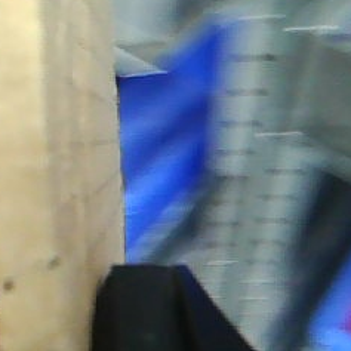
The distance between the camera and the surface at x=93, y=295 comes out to 9.7 cm.
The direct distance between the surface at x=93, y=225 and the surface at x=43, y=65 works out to 3.3 cm.
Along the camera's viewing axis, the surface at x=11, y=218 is 7.5 cm out.
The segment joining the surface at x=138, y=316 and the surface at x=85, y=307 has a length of 0.8 cm.
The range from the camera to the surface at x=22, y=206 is 7.5 cm.
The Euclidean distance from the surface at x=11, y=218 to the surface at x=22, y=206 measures 0.2 cm.
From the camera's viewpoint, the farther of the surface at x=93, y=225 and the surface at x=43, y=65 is the surface at x=93, y=225.
